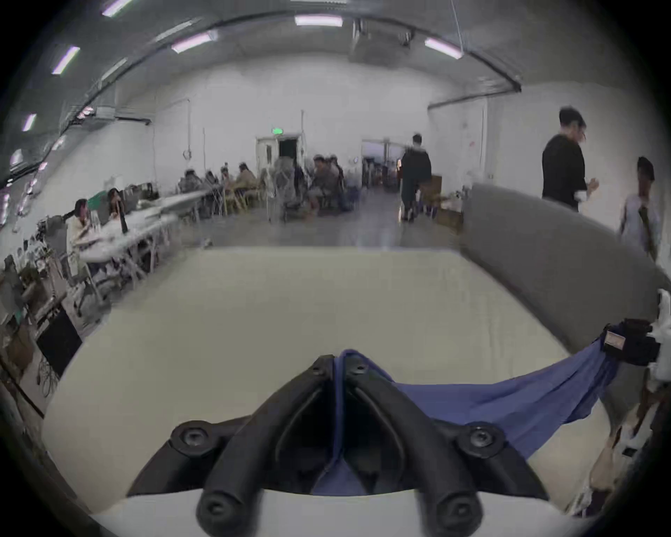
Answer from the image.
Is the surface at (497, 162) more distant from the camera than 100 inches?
yes
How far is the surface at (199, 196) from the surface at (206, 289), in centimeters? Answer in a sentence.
The estimated distance from the surface at (206, 289) to the surface at (199, 196) is 198.2 centimeters.
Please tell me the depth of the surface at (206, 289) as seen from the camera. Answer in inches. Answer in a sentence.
From the lens, the surface at (206, 289) is about 30.1 inches away.
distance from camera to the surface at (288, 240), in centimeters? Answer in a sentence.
Relative to the camera, the surface at (288, 240) sits at a depth of 285.4 centimeters.
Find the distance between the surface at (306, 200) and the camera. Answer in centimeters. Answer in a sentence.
The surface at (306, 200) lies at roughly 386.2 centimeters from the camera.
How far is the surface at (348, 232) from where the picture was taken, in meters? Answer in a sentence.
The camera sees the surface at (348, 232) at a depth of 3.321 meters.
